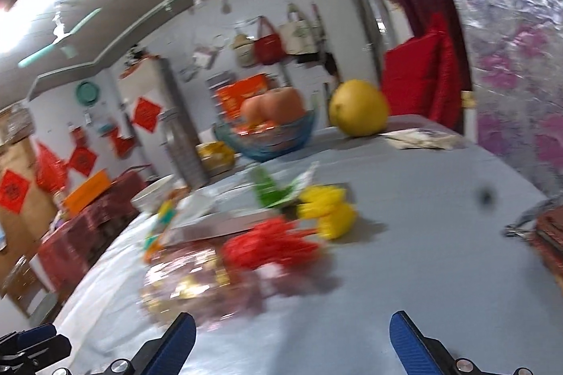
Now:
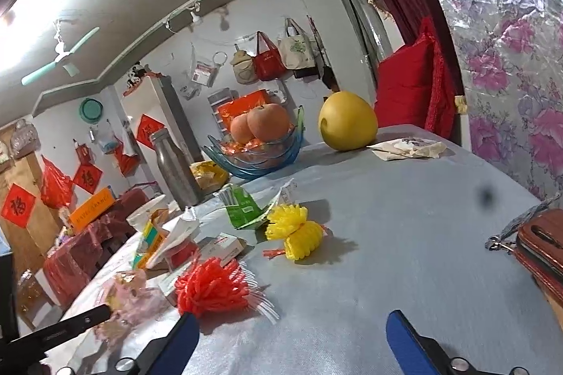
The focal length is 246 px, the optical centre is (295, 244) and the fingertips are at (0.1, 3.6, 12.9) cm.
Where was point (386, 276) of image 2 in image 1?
[418, 257]
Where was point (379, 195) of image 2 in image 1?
[400, 181]
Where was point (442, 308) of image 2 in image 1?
[468, 287]
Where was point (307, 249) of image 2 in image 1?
[342, 229]
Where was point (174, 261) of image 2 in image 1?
[194, 241]
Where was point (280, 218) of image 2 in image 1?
[316, 198]
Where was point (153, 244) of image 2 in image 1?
[168, 224]
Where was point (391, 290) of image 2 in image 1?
[421, 271]
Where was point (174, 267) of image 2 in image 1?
[195, 247]
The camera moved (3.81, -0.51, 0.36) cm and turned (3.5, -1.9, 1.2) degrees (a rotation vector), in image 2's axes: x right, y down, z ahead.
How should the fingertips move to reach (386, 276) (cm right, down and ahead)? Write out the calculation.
Same point in image 1: (418, 257)
Lens distortion: too large to triangulate
Estimated depth ≈ 16.7 cm
Right of the camera ≈ 6.5 cm
Down from the camera ≈ 2.3 cm
Offset = (right, down, depth) − fingertips = (6.5, 2.3, 16.7) − (0.1, 3.6, 12.9) = (6.4, -1.3, 3.8) cm
Between the fingers? no
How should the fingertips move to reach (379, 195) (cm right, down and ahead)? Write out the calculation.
Same point in image 1: (400, 181)
Lens distortion: too large to triangulate
Estimated depth ≈ 27.0 cm
Right of the camera ≈ 9.8 cm
Down from the camera ≈ -5.7 cm
Offset = (right, down, depth) − fingertips = (9.8, -5.7, 27.0) − (0.1, 3.6, 12.9) = (9.7, -9.3, 14.1) cm
Between the fingers? no
